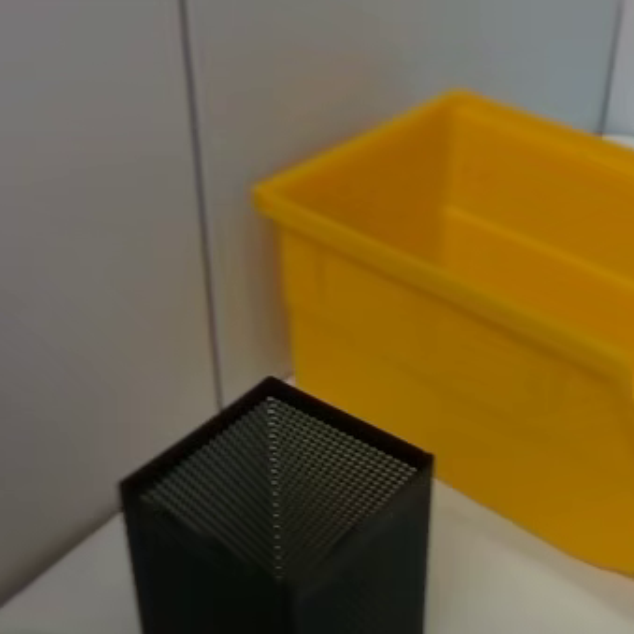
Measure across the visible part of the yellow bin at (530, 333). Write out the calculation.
Real span ≈ 17.5 cm
Endpoints: (475, 498), (597, 136)
Apparent span = √((597 − 475)² + (498 − 136)²) = 382 px
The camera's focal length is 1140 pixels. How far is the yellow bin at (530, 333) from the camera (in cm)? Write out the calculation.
Depth = focal length × real span ÷ apparent span = 1140 × 17.5 ÷ 382 = 52.2 cm
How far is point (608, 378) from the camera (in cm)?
40.6
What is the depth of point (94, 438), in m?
0.45
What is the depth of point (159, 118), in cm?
41.9
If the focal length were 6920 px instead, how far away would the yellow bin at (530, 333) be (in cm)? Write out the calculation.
Depth = focal length × real span ÷ apparent span = 6920 × 17.5 ÷ 382 = 317.0 cm
